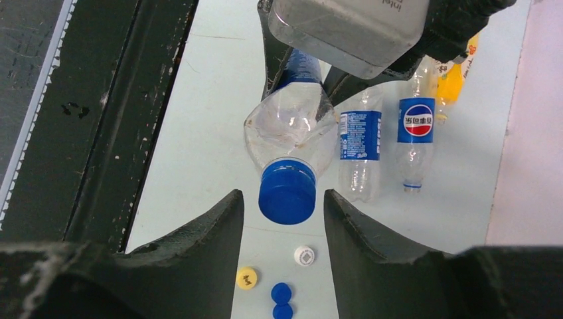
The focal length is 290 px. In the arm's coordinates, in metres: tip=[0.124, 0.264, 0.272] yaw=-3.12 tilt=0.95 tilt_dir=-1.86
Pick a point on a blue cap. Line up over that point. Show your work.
Blue cap: at (287, 193)
Where the gripper would land: (282, 194)
Offset right in the image ≈ 0.001 m
Offset up in the image ≈ 0.001 m
Image right, in the arm's axes = (cos(yaw), sin(yaw)) = (cos(-3.12), sin(-3.12)) = (-1.000, -0.022)
Image up, in the arm's axes = (-sin(yaw), cos(yaw)) = (0.022, -1.000)
Move = offset right × image right + offset up × image up = 0.001 × (-1.000, -0.022) + 0.001 × (0.022, -1.000) = (-0.001, -0.001) m
New position = tip + move = (0.124, 0.264) + (-0.001, -0.001) = (0.123, 0.263) m
Distance to move = √((-0.001)² + (-0.001)²) = 0.001 m
Already lined up (within 0.02 m)? 0.001 < 0.02, so yes
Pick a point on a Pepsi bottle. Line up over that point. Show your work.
Pepsi bottle: at (417, 133)
Where the gripper would land: (282, 194)
Offset right in the image ≈ 0.339 m
Offset up in the image ≈ 0.061 m
Image right, in the arm's axes = (cos(yaw), sin(yaw)) = (cos(-3.12), sin(-3.12)) = (-1.000, -0.022)
Image up, in the arm's axes = (-sin(yaw), cos(yaw)) = (0.022, -1.000)
Move = offset right × image right + offset up × image up = 0.339 × (-1.000, -0.022) + 0.061 × (0.022, -1.000) = (-0.338, -0.068) m
New position = tip + move = (0.124, 0.264) + (-0.338, -0.068) = (-0.214, 0.196) m
Distance to move = √((-0.338)² + (-0.068)²) = 0.345 m
Already lined up (within 0.02 m)? 0.345 ≥ 0.02, so no
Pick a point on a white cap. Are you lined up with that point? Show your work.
White cap: at (305, 255)
Where the gripper would land: (282, 194)
Offset right in the image ≈ 0.144 m
Offset up in the image ≈ -0.132 m
Image right, in the arm's axes = (cos(yaw), sin(yaw)) = (cos(-3.12), sin(-3.12)) = (-1.000, -0.022)
Image up, in the arm's axes = (-sin(yaw), cos(yaw)) = (0.022, -1.000)
Move = offset right × image right + offset up × image up = 0.144 × (-1.000, -0.022) + (-0.132) × (0.022, -1.000) = (-0.147, 0.129) m
New position = tip + move = (0.124, 0.264) + (-0.147, 0.129) = (-0.023, 0.393) m
Distance to move = √((-0.147)² + 0.129²) = 0.196 m
Lined up (within 0.02 m)? 0.196 ≥ 0.02, so no
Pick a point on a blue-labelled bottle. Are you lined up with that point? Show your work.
Blue-labelled bottle: at (360, 142)
Where the gripper would land: (282, 194)
Offset right in the image ≈ 0.218 m
Offset up in the image ≈ 0.042 m
Image right, in the arm's axes = (cos(yaw), sin(yaw)) = (cos(-3.12), sin(-3.12)) = (-1.000, -0.022)
Image up, in the arm's axes = (-sin(yaw), cos(yaw)) = (0.022, -1.000)
Move = offset right × image right + offset up × image up = 0.218 × (-1.000, -0.022) + 0.042 × (0.022, -1.000) = (-0.217, -0.047) m
New position = tip + move = (0.124, 0.264) + (-0.217, -0.047) = (-0.093, 0.217) m
Distance to move = √((-0.217)² + (-0.047)²) = 0.222 m
Lined up (within 0.02 m)? 0.222 ≥ 0.02, so no
